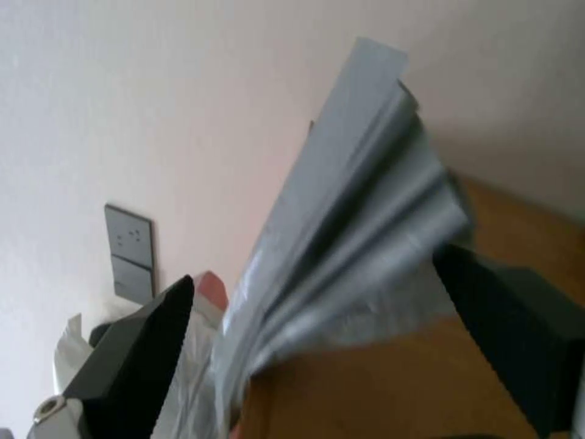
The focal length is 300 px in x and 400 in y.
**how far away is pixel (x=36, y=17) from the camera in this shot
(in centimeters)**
Roughly 41 centimeters.

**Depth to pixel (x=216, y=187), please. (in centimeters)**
Roughly 49 centimeters.

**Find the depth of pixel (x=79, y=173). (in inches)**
Roughly 20 inches.

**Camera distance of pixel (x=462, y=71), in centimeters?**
Roughly 36 centimeters.

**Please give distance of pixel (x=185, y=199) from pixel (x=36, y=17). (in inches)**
Roughly 11 inches.

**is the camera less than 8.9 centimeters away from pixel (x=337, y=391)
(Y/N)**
N.

